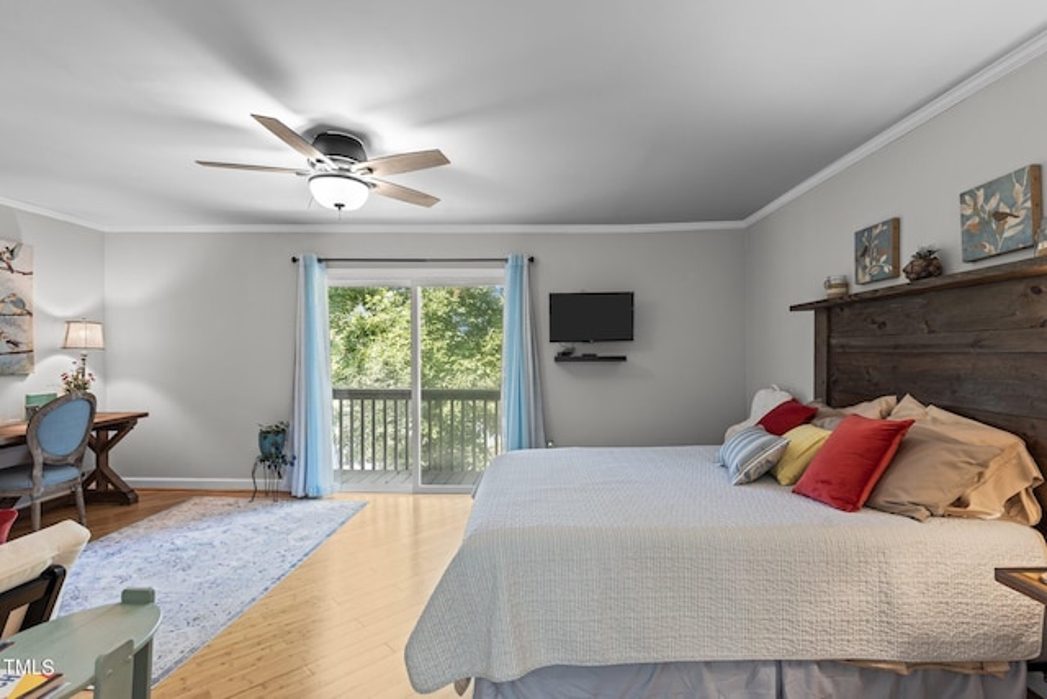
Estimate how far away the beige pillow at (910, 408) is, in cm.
229.9
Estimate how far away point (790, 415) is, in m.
2.807
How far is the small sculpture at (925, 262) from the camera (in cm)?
226.8
